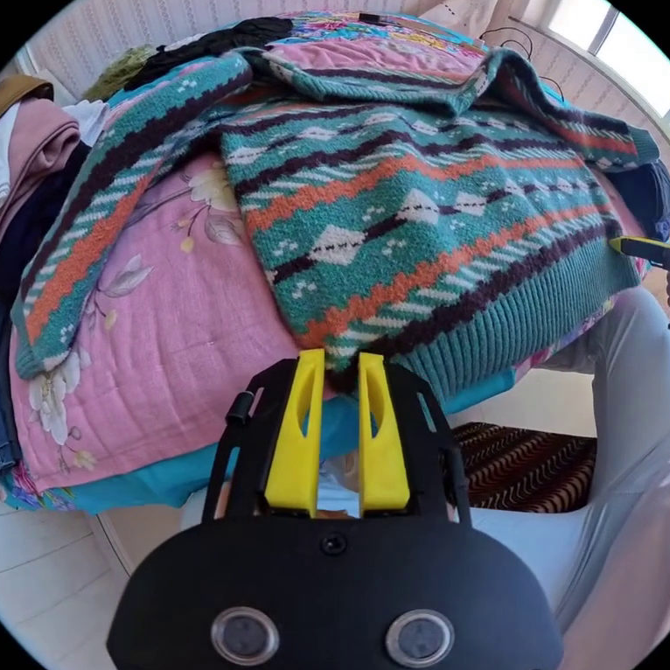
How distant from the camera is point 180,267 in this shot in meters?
0.181

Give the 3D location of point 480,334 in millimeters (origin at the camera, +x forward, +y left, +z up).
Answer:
(170, -111, 2)

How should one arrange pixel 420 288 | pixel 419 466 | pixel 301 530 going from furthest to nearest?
1. pixel 420 288
2. pixel 419 466
3. pixel 301 530

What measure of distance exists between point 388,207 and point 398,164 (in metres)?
0.047

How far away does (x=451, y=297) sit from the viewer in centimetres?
16.2

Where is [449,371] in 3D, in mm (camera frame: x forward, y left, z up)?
(177, -88, -27)

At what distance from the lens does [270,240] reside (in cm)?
17.3

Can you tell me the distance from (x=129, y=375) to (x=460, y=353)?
10.47 inches

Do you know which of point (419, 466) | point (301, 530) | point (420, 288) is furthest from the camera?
point (420, 288)

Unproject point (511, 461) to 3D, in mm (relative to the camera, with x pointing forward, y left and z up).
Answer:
(334, -314, -221)

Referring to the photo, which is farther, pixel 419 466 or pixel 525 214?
pixel 525 214

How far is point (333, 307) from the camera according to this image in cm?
16.7

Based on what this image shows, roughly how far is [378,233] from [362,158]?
0.270 feet

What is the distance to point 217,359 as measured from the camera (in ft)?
0.553

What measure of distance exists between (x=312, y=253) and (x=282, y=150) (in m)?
0.115

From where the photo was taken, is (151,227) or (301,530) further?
(151,227)

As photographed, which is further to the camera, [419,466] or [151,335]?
[151,335]

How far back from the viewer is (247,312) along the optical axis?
175 millimetres

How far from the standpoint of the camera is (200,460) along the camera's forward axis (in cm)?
17.4

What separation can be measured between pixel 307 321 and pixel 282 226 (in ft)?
0.243

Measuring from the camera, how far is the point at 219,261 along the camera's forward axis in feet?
0.596

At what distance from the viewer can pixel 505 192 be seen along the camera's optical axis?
7.33 inches

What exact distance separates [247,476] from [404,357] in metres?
0.126
